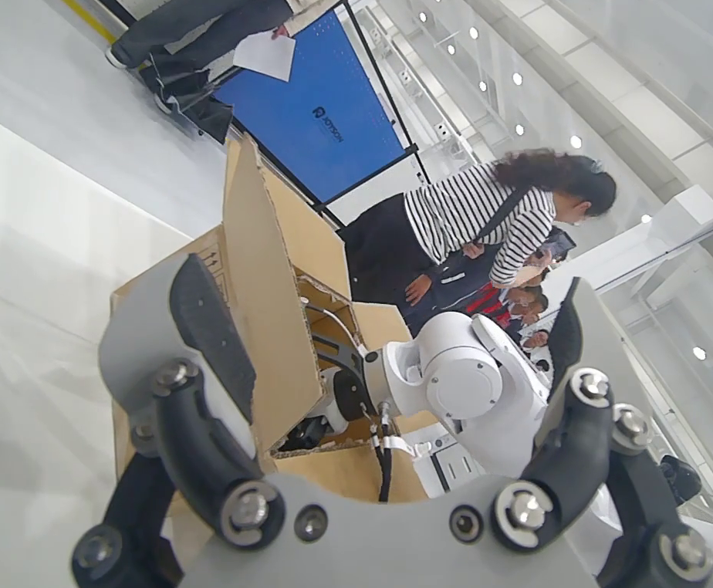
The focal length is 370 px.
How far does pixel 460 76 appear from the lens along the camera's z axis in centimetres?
570.3

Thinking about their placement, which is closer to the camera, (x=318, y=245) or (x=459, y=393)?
(x=459, y=393)

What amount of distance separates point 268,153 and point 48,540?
3038 mm

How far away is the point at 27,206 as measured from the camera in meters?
0.388

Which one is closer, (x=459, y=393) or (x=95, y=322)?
(x=459, y=393)

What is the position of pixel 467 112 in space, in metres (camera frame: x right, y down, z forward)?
(1.798, -2.962, 5.657)

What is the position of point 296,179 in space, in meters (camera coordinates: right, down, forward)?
(-0.542, -1.045, 3.336)

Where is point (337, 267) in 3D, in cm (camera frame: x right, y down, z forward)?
(-3.1, -4.6, 63.2)

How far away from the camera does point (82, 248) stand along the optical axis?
427 millimetres

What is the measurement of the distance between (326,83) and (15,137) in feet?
8.468

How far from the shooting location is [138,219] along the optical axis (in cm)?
52.7

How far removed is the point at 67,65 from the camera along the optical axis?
1489mm

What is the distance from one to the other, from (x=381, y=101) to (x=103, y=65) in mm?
1908

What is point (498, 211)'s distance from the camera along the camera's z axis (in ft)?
4.362

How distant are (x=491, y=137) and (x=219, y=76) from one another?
4.647 metres

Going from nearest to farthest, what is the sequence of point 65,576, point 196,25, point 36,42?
point 65,576 < point 36,42 < point 196,25

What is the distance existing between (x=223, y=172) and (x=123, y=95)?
696 mm

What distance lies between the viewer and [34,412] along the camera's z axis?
0.317 metres

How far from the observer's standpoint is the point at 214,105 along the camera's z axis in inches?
88.16

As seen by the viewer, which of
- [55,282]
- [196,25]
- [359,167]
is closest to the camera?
[55,282]

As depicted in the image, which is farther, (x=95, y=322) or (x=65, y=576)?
(x=95, y=322)

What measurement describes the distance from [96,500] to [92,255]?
257 millimetres

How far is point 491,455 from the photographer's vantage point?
1.151 feet
